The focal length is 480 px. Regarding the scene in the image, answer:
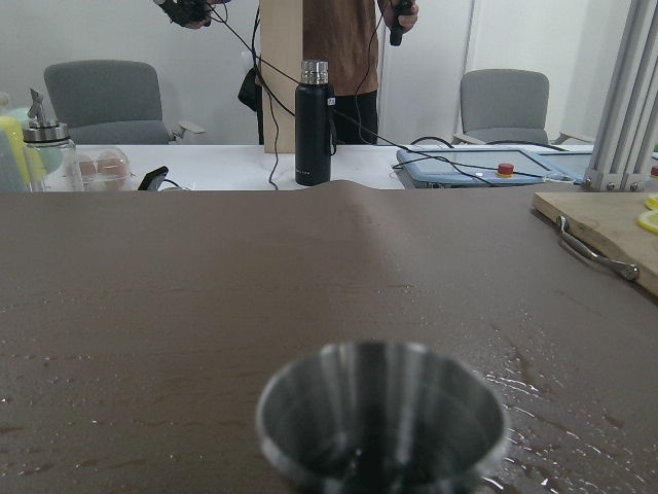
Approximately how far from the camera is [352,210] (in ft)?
1.712

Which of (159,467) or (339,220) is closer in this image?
(159,467)

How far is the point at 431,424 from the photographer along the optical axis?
0.230 meters

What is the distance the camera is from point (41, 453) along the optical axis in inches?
8.79

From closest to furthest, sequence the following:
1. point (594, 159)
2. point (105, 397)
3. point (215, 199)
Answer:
point (105, 397) < point (215, 199) < point (594, 159)

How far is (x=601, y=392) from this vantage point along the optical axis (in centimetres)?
27.1

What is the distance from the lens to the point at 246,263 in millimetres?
402

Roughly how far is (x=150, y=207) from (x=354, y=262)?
24.6 cm

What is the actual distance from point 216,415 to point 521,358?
0.609 ft

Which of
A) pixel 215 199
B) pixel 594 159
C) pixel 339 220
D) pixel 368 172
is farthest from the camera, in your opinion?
pixel 368 172

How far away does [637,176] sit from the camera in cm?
58.3

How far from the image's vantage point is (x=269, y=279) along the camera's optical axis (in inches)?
14.92

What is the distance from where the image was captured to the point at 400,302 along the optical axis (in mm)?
354

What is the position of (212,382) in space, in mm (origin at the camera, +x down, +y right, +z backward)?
(75, -66, -270)

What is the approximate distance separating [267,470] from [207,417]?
1.85 inches

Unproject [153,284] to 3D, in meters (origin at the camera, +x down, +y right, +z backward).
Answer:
(0.027, -0.135, -0.368)

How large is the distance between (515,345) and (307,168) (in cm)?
67.4

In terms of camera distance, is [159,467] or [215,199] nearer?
[159,467]

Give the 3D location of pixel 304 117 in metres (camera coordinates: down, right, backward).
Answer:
(-0.245, -0.046, -0.888)

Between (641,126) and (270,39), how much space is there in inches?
30.17

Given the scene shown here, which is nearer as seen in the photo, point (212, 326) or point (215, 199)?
point (212, 326)

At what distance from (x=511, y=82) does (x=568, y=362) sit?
204.9 cm

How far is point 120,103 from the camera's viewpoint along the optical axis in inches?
79.22
